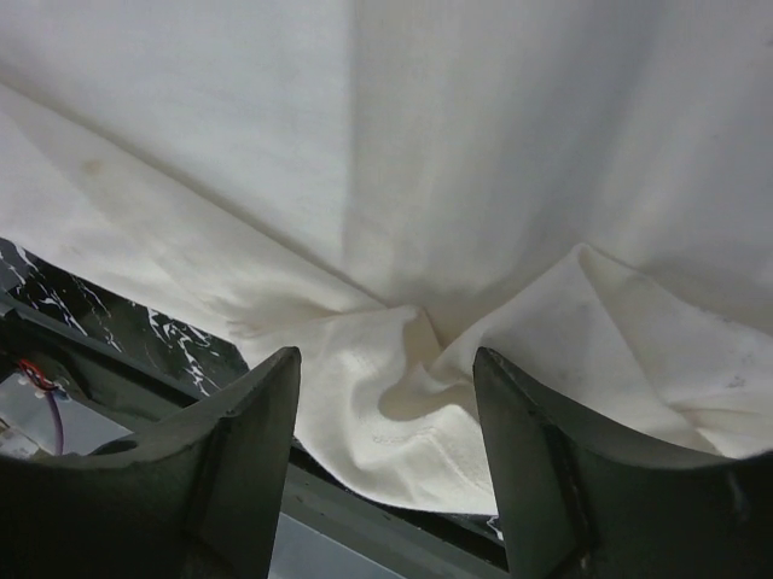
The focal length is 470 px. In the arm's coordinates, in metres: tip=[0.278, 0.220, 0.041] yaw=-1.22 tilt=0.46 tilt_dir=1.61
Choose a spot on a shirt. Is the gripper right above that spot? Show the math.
Shirt: at (411, 386)
Where the gripper would land: (407, 320)
Error right in the picture ≈ 0.008 m
Error up in the picture ≈ -0.014 m
Picture right, in the arm's axes = (cos(yaw), sin(yaw)) = (cos(-1.22), sin(-1.22)) = (0.344, -0.939)
Picture up, in the arm's axes = (-sin(yaw), cos(yaw)) = (0.939, 0.344)
Move = error right × picture right + error up × picture up = 0.008 × (0.344, -0.939) + (-0.014) × (0.939, 0.344) = (-0.010, -0.012) m
Target = tip + move = (0.278, 0.220) + (-0.010, -0.012) = (0.268, 0.208) m
Length of the move = √((-0.010)² + (-0.012)²) = 0.016 m
Lined up (within 0.02 m)? 0.016 < 0.02, so yes
